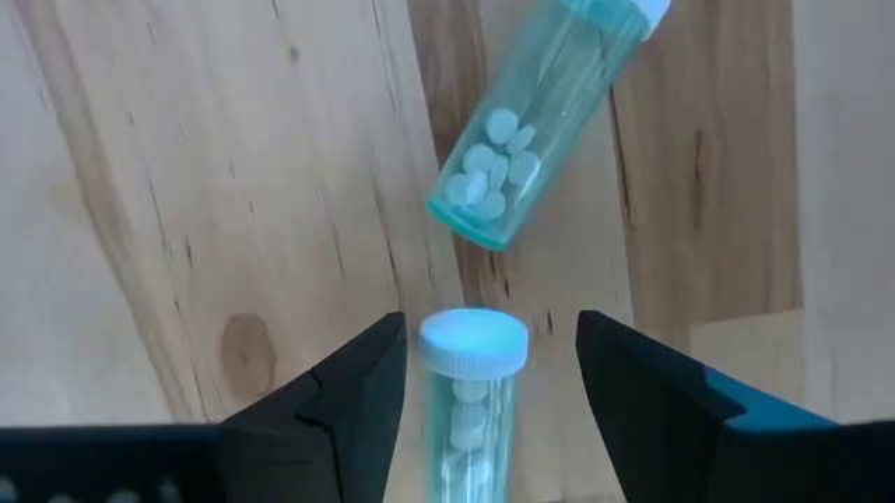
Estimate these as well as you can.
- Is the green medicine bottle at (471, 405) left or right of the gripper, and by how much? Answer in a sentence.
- The lateral offset of the green medicine bottle at (471, 405) from the gripper fingertips is 0.6cm left.
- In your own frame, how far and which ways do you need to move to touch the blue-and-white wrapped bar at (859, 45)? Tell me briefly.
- There isn't a blue-and-white wrapped bar in this view.
